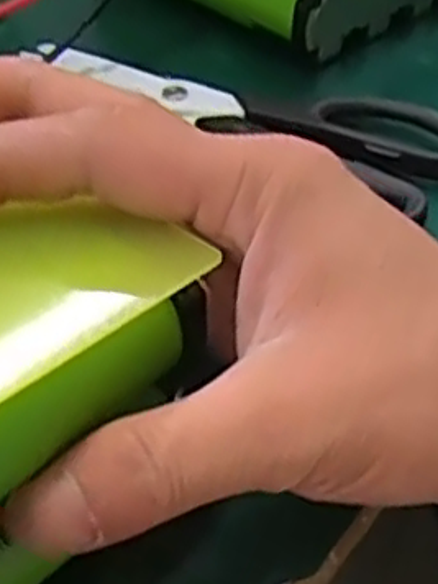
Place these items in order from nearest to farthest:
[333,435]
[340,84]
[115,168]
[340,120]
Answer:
[333,435] < [115,168] < [340,120] < [340,84]

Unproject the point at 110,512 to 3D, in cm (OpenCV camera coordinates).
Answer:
(-2.1, 4.3, 17.9)

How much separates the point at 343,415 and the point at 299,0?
0.261 metres

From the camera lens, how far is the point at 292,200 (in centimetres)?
19.3

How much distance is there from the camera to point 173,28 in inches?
17.66

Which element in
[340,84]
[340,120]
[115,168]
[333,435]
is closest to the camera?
[333,435]

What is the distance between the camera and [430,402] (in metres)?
0.176

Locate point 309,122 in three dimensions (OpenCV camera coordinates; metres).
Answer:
(0.035, -0.064, 0.365)

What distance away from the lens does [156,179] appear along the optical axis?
19.5 cm

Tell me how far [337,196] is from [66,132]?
0.184 ft

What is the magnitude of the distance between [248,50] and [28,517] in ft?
0.959

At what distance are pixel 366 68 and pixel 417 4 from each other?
1.88 inches

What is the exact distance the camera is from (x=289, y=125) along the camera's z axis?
14.47 inches

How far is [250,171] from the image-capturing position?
0.195 metres

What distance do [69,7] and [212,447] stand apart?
364 millimetres

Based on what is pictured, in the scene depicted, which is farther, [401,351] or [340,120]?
[340,120]

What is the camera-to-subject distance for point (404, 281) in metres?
0.188

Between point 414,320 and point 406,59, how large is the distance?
0.899 feet

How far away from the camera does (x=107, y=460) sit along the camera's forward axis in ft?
0.588

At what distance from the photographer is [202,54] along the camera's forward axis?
0.437 metres

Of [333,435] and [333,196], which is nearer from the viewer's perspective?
[333,435]

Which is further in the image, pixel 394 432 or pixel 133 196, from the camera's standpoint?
pixel 133 196

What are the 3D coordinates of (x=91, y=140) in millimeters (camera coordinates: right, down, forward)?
(-25, -30, 192)
